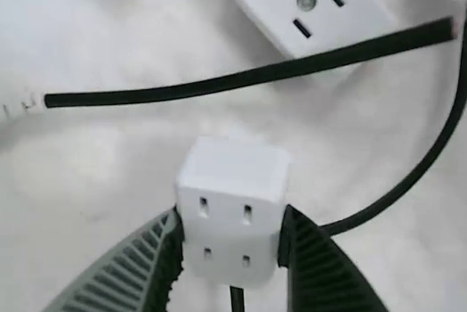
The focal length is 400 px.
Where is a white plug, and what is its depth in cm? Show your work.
Position in the image: (232, 182)
Edge pixels: (177, 205), (281, 220)
Span in the image = √((281 - 177)² + (220 - 205)²) = 105 px
True span ≈ 3.0 cm
Depth = focal length × true span / span in the image = 400 × 3.0 / 105 = 11.4 cm
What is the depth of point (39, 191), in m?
0.142
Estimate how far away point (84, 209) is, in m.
0.144
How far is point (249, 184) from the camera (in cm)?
11.0
